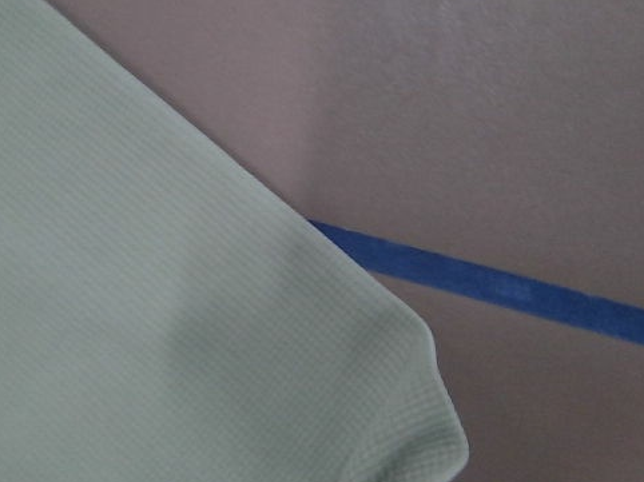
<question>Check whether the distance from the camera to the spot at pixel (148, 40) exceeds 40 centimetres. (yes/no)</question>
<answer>No</answer>
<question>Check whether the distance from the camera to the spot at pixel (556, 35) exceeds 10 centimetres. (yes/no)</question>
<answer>Yes</answer>
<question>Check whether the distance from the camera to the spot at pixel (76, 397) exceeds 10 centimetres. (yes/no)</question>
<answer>Yes</answer>
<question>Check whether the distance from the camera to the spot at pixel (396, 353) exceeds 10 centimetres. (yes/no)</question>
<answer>Yes</answer>
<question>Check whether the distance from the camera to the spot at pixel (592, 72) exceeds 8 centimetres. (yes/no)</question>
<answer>Yes</answer>
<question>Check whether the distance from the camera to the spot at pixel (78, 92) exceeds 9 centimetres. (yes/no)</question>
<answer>Yes</answer>
